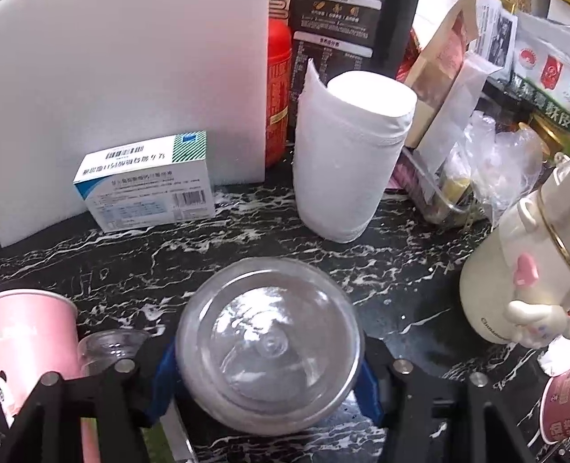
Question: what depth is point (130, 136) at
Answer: 20.3 cm

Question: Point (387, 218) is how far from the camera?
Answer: 27.1 cm

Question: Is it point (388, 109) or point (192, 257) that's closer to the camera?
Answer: Point (388, 109)

